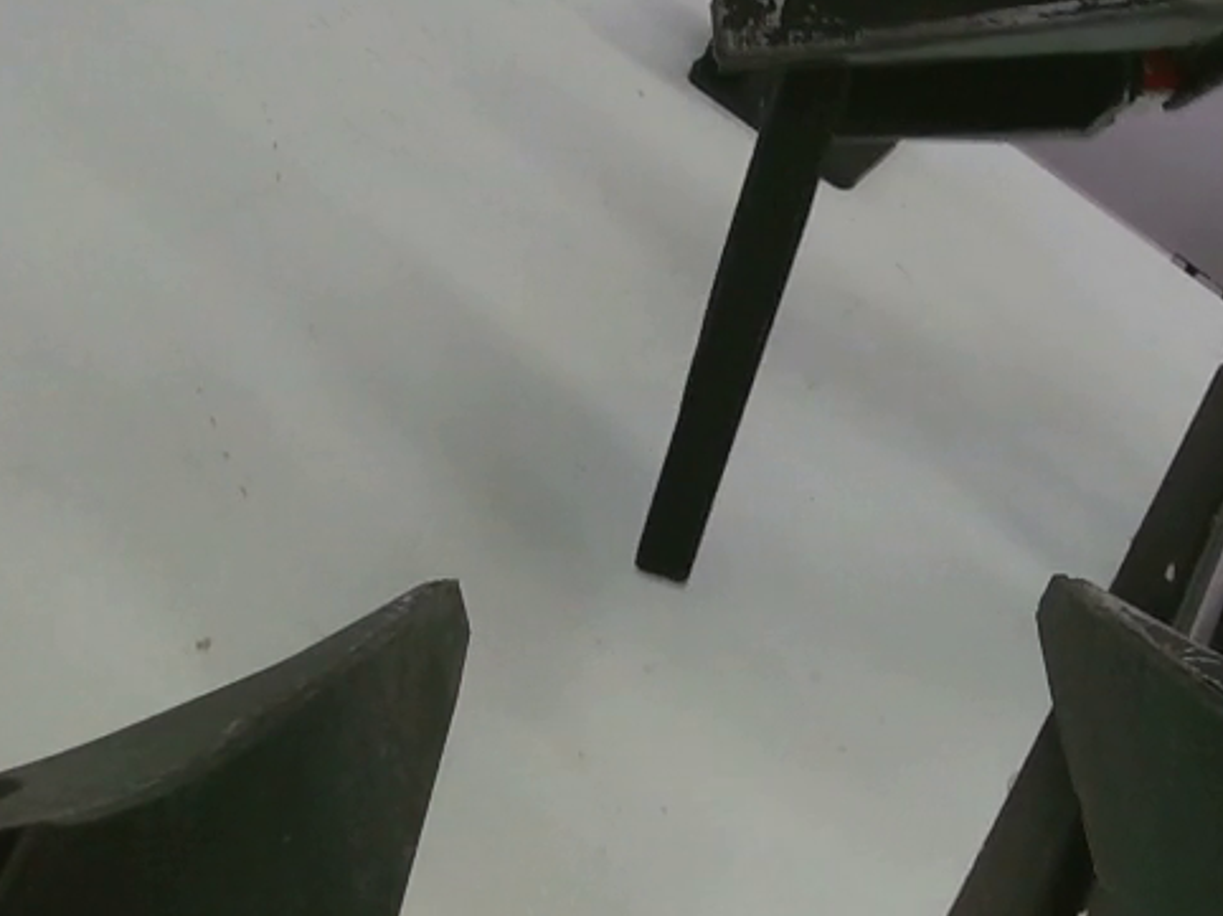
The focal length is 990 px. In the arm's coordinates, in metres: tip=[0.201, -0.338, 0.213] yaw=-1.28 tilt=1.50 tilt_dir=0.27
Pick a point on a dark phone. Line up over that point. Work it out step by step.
Dark phone: at (729, 326)
Going straight down, the gripper lands at: (548, 878)
Gap right in the image ≈ -0.002 m
Gap up in the image ≈ 0.055 m
Image right, in the arm's axes = (cos(yaw), sin(yaw)) = (cos(-1.28), sin(-1.28)) = (0.287, -0.958)
Image up, in the arm's axes = (-sin(yaw), cos(yaw)) = (0.958, 0.287)
Move = gap right · image right + gap up · image up = -0.002 · (0.287, -0.958) + 0.055 · (0.958, 0.287) = (0.052, 0.018) m
New position = tip + move = (0.201, -0.338) + (0.052, 0.018) = (0.253, -0.320) m
Length of the move = √(0.052² + 0.018²) = 0.055 m
Lined up already (within 0.02 m)? 0.055 ≥ 0.02, so no
